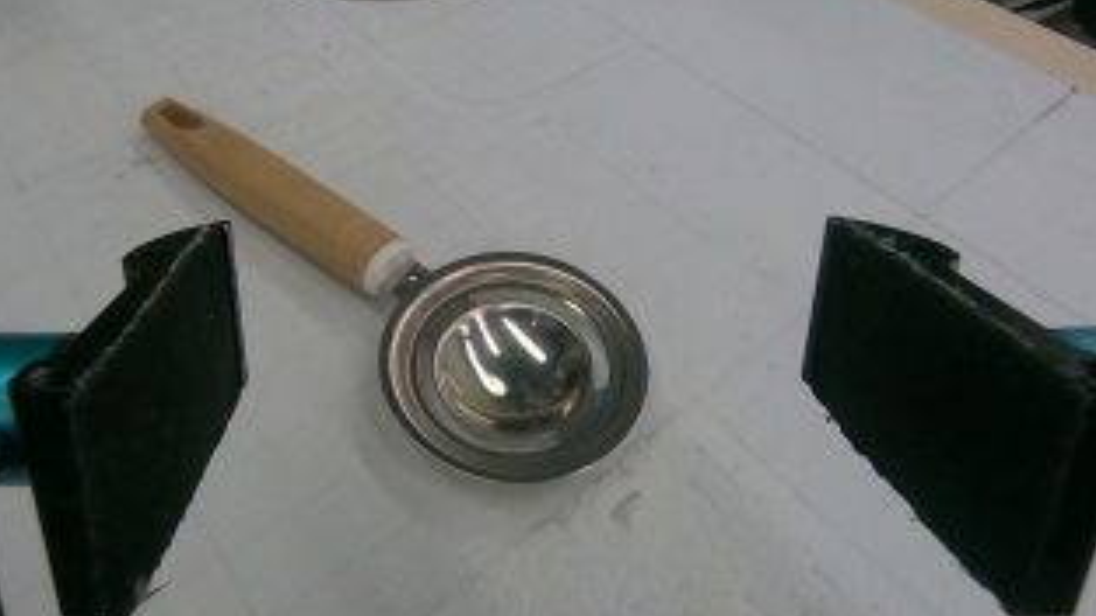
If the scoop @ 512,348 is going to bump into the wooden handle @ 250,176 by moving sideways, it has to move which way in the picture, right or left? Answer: left
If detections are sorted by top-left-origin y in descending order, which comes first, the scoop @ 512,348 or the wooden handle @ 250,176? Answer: the scoop
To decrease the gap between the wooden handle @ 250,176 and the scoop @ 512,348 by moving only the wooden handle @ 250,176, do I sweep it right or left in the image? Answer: right
